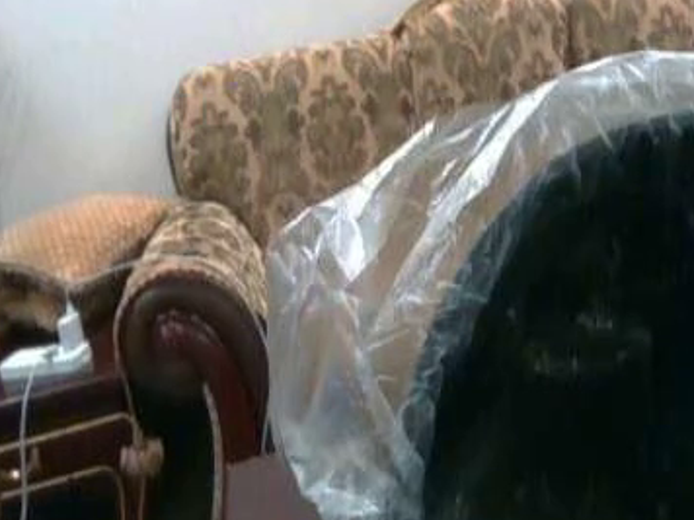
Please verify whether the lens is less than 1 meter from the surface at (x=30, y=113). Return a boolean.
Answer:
false
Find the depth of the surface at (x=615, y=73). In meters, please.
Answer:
0.25 meters.
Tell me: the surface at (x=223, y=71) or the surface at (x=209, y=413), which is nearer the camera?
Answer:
Should be the surface at (x=209, y=413).
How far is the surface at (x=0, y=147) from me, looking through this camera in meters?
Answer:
Close to 2.13 meters.
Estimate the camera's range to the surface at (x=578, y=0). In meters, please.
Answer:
Maybe 2.09 meters.
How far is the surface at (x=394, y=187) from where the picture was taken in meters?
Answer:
0.24 meters.
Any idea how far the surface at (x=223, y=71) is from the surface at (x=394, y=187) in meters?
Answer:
The distance is about 1.80 meters.
